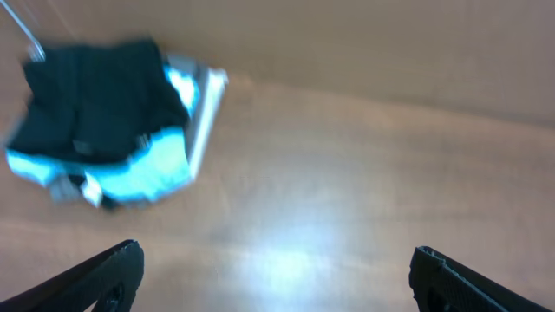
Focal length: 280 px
width check, the black cloth @ column 105, row 102 vs 520 mm: is it wider
Write 1 for yes and 0 for no.
0
Let me know the depth of the black cloth @ column 105, row 102. Use a full sentence.
From the lens, the black cloth @ column 105, row 102 is about 398 mm away.
